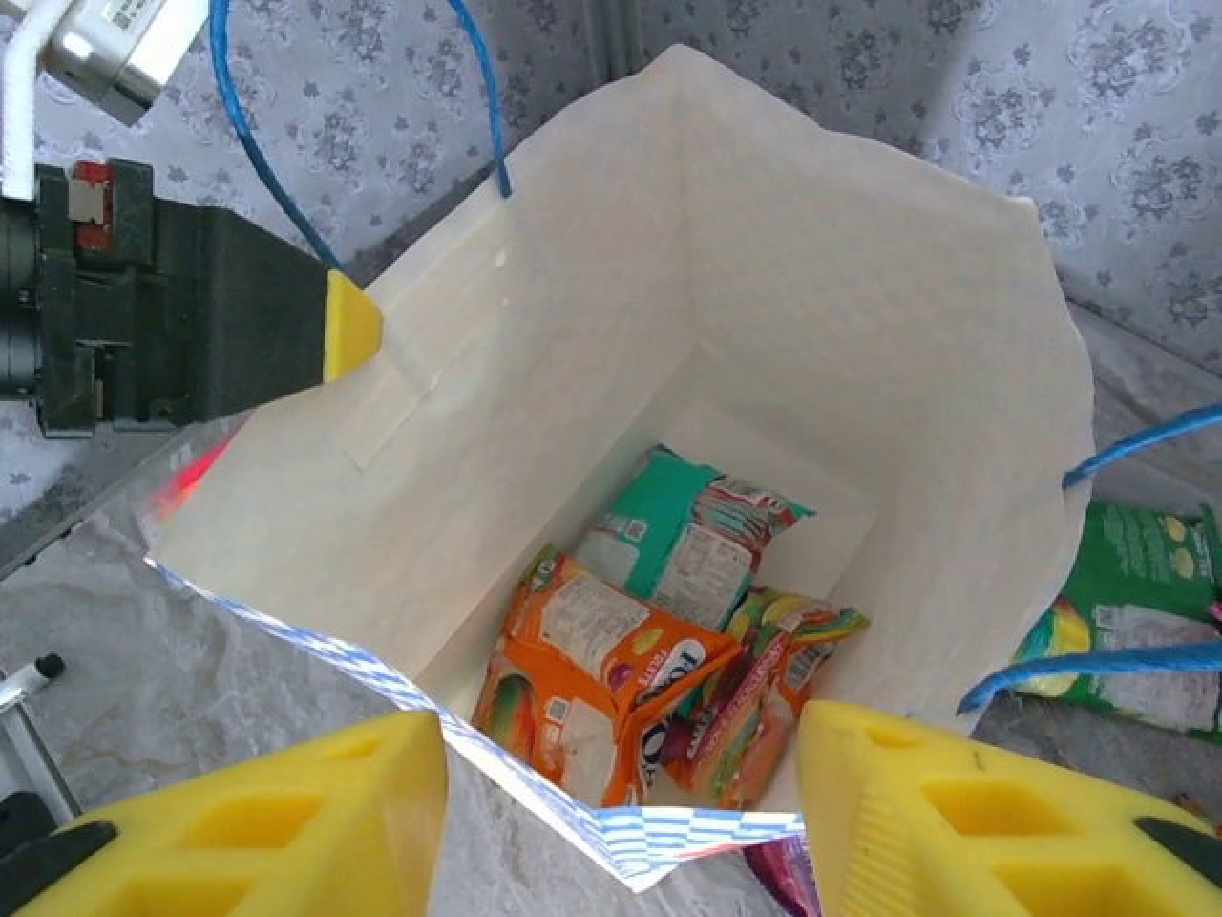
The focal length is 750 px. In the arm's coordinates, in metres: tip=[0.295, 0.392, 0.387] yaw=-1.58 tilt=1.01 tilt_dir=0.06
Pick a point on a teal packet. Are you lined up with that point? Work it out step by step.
Teal packet: at (680, 539)
Where the gripper would land if lowered straight down: (670, 833)
Error right in the image ~ 0.005 m
Error up in the image ~ 0.172 m
Image right, in the arm's axes = (cos(yaw), sin(yaw)) = (cos(-1.58), sin(-1.58)) = (-0.009, -1.000)
Image up, in the arm's axes = (-sin(yaw), cos(yaw)) = (1.000, -0.009)
Move = error right * image right + error up * image up = 0.005 * (-0.009, -1.000) + 0.172 * (1.000, -0.009) = (0.172, -0.007) m
New position = tip + move = (0.295, 0.392) + (0.172, -0.007) = (0.467, 0.385) m
Length of the move = sqrt(0.172**2 + (-0.007)**2) = 0.172 m
Lined up (within 0.02 m)? 0.172 >= 0.02, so no
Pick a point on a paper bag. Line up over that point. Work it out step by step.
Paper bag: at (728, 281)
Where the gripper would land if lowered straight down: (670, 833)
Error right in the image ~ 0.041 m
Error up in the image ~ 0.273 m
Image right, in the arm's axes = (cos(yaw), sin(yaw)) = (cos(-1.58), sin(-1.58)) = (-0.009, -1.000)
Image up, in the arm's axes = (-sin(yaw), cos(yaw)) = (1.000, -0.009)
Move = error right * image right + error up * image up = 0.041 * (-0.009, -1.000) + 0.273 * (1.000, -0.009) = (0.273, -0.043) m
New position = tip + move = (0.295, 0.392) + (0.273, -0.043) = (0.568, 0.349) m
Length of the move = sqrt(0.273**2 + (-0.043)**2) = 0.276 m
Lined up before moving (within 0.02 m)? 0.276 >= 0.02, so no
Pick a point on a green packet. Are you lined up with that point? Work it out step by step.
Green packet: at (1142, 577)
Where the gripper would land if lowered straight down: (670, 833)
Error right in the image ~ 0.265 m
Error up in the image ~ 0.142 m
Image right, in the arm's axes = (cos(yaw), sin(yaw)) = (cos(-1.58), sin(-1.58)) = (-0.009, -1.000)
Image up, in the arm's axes = (-sin(yaw), cos(yaw)) = (1.000, -0.009)
Move = error right * image right + error up * image up = 0.265 * (-0.009, -1.000) + 0.142 * (1.000, -0.009) = (0.140, -0.266) m
New position = tip + move = (0.295, 0.392) + (0.140, -0.266) = (0.435, 0.126) m
Length of the move = sqrt(0.140**2 + (-0.266)**2) = 0.301 m
Lined up (within 0.02 m)? 0.301 >= 0.02, so no
